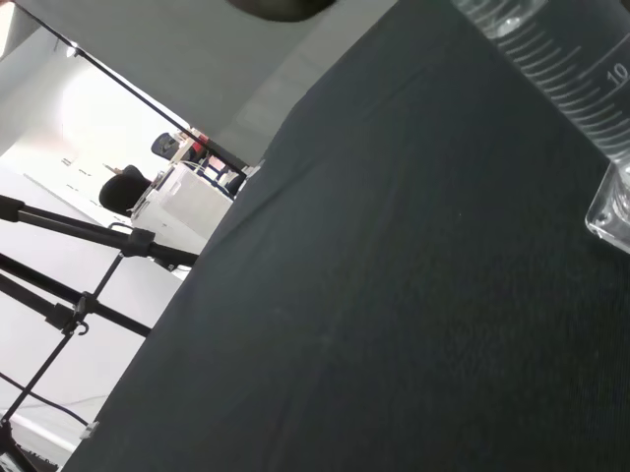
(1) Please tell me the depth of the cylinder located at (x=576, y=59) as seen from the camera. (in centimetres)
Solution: 14 centimetres.
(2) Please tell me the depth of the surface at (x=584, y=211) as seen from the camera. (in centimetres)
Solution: 20 centimetres.
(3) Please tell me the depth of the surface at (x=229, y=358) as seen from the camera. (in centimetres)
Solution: 41 centimetres.
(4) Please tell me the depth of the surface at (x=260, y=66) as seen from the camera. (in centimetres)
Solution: 207 centimetres.
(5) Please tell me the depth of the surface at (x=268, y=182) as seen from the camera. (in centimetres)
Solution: 73 centimetres.
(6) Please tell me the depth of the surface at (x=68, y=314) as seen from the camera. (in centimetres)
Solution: 93 centimetres.
